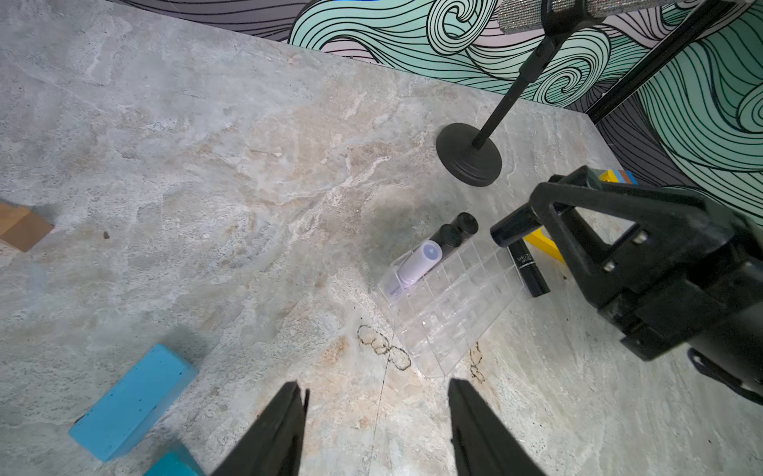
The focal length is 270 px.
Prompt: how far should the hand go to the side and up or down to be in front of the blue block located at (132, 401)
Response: Left 154 mm, down 71 mm.

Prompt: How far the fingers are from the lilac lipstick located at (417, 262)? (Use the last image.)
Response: ~111 mm.

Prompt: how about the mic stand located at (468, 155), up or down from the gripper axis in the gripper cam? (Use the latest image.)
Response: Up.

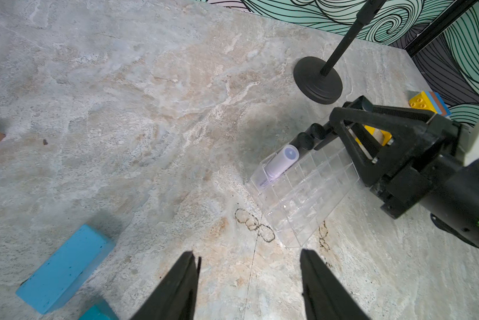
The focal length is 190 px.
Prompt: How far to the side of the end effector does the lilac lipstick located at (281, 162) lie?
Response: Right 31 mm.

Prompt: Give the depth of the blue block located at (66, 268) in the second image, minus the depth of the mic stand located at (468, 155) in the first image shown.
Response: -238 mm.

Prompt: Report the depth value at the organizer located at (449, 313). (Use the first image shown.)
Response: ~296 mm.

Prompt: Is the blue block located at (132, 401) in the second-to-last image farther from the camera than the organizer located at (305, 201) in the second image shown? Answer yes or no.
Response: No.

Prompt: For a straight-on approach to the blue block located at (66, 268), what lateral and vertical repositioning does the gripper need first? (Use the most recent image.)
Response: Left 152 mm, down 67 mm.

